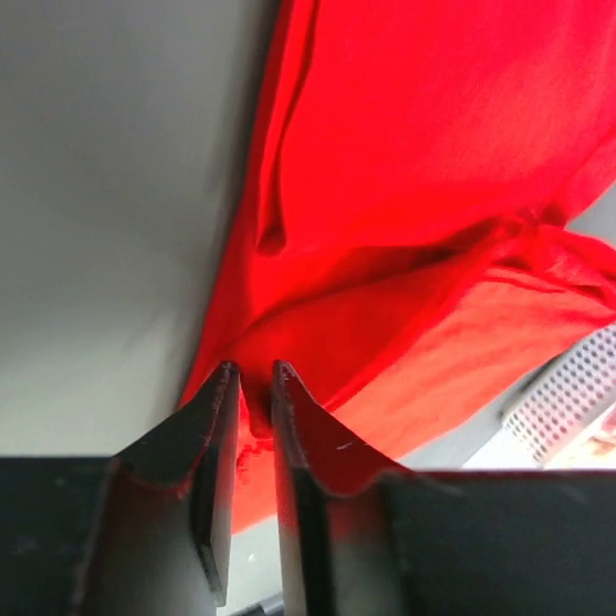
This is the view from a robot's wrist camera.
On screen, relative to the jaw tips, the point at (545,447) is lower.
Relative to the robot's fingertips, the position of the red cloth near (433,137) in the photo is higher.
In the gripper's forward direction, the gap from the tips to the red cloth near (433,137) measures 5.3 cm.
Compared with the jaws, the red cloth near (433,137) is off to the right.
